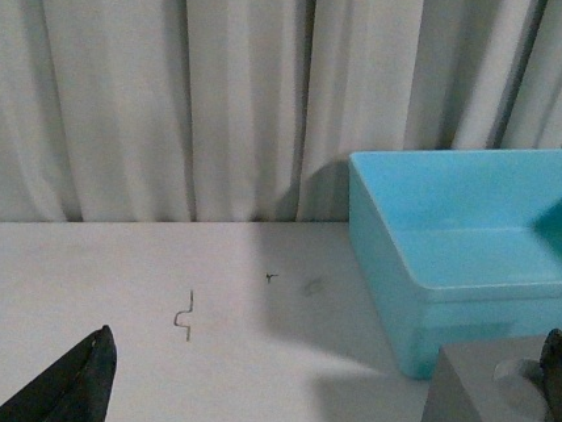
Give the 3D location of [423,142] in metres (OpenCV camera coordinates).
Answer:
(0.159, -0.076, 0.590)

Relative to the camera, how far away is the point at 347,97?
20.89 inches

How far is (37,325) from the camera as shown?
46.4cm

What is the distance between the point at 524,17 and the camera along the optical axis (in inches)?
20.62

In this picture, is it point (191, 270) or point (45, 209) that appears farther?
point (45, 209)

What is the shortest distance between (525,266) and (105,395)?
556 millimetres

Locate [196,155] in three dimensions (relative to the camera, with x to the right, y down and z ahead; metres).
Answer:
(-0.091, -0.059, 0.563)

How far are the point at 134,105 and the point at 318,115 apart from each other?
0.611 feet

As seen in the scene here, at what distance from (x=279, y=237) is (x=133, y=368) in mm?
231

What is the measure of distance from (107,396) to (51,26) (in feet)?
1.522

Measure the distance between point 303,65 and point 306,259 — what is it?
0.200 meters

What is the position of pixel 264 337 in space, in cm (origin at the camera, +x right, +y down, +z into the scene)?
(-1.5, 11.1, 46.1)

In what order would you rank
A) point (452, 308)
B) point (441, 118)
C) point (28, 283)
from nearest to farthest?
1. point (452, 308)
2. point (28, 283)
3. point (441, 118)

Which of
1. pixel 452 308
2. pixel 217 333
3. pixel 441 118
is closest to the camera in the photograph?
pixel 452 308

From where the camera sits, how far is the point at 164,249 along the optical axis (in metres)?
0.570

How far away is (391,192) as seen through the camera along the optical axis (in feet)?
1.921

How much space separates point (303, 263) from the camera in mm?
553

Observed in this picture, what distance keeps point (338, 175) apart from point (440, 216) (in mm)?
130

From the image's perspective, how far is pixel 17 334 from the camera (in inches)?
17.86

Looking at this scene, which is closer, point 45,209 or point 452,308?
point 452,308

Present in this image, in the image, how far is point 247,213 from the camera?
61.8 cm

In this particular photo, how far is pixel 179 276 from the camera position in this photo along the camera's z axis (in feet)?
1.732

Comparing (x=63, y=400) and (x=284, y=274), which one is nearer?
(x=63, y=400)
